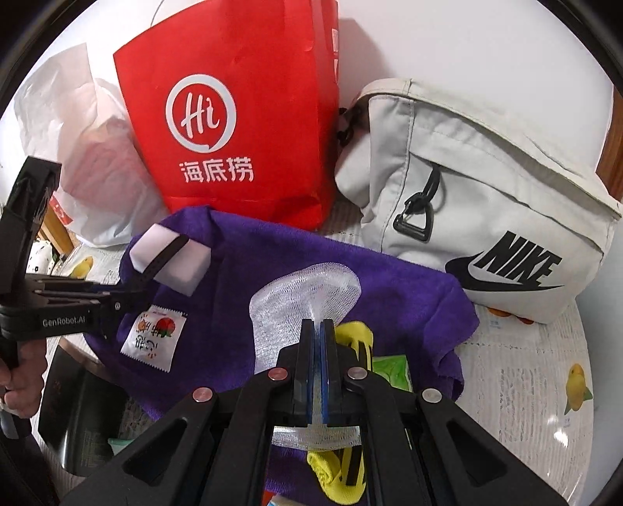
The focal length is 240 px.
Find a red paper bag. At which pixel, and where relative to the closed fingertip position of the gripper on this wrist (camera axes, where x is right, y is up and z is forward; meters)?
(241, 117), offset (-0.066, 0.166, 0.045)

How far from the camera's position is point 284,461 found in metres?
0.128

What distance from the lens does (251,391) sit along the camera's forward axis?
0.067 m

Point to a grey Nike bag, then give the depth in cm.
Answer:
[486,195], 14.3 cm

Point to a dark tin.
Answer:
(82,420)

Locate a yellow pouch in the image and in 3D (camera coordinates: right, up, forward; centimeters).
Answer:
(356,339), at (2.2, -4.2, 12.9)

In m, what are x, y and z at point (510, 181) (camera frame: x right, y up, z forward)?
(0.150, 0.065, 0.132)

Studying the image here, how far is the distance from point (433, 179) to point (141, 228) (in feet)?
1.193

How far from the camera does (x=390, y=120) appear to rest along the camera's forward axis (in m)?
0.154

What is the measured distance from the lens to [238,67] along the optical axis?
0.139 m

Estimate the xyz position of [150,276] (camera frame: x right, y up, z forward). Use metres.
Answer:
(-0.159, -0.011, 0.190)

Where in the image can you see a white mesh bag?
[296, 300]

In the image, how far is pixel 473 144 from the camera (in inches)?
5.18

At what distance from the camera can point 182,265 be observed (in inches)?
8.17

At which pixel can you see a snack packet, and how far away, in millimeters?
(154, 337), 186 millimeters

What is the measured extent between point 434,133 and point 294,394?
0.183 m

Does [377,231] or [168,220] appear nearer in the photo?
[377,231]

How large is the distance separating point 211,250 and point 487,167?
0.266 metres

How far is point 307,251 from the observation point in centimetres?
23.5

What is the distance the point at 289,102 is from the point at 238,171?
89 mm

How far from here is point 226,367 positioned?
0.583 ft

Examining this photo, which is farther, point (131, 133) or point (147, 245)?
point (131, 133)

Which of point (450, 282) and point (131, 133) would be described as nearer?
point (450, 282)
